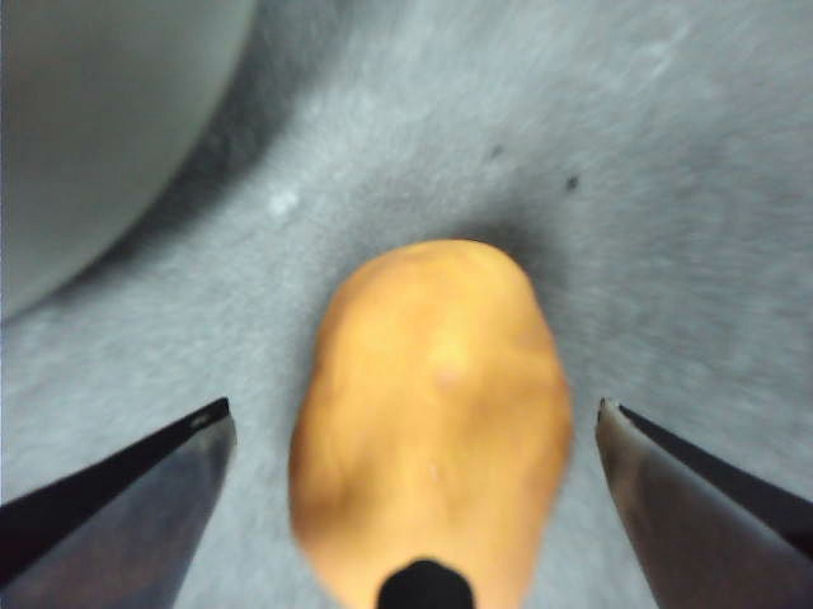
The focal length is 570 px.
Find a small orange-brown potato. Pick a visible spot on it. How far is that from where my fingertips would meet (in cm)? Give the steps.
Where the fingertips would meet: pixel (416, 413), depth ~ 13.4 cm
Small orange-brown potato: pixel (430, 447), depth ~ 10.4 cm
Forward = object depth - fingertip depth = 10.4 - 13.4 = -3.0 cm
Right of the fingertips ~ 0.3 cm
Down from the fingertips ~ 0.0 cm
Total distance = sqrt(forward**2 + right**2 + down**2) = sqrt((-3.0)**2 + 0.3**2 + 0.0**2) = 3.0 cm
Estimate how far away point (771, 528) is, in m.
0.080
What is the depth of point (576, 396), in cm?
16.7
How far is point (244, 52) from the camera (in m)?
0.177
